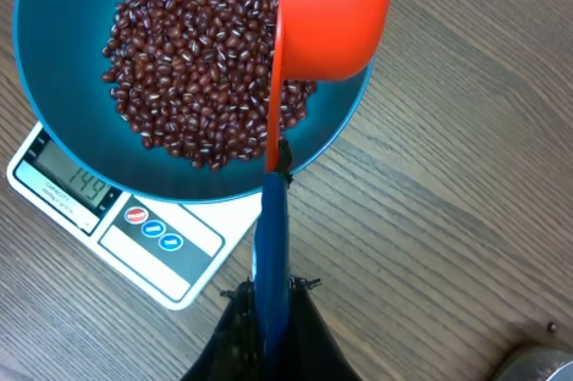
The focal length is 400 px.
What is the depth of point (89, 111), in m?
0.203
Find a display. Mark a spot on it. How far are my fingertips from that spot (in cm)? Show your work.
Where the fingertips would meet: pixel (281, 305), depth ≈ 9.5 cm
Display: pixel (88, 189), depth ≈ 26.0 cm
Forward = object depth - fingertip depth = 26.0 - 9.5 = 16.5 cm
Right of the fingertips ≈ -12.7 cm
Down from the fingertips ≈ -1.5 cm
Straight-line distance = sqrt(forward^2 + right^2 + down^2) = sqrt(16.5^2 + (-12.7)^2 + (-1.5)^2) = 20.9 cm
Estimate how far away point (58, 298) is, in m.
0.270
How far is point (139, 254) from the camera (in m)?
0.257
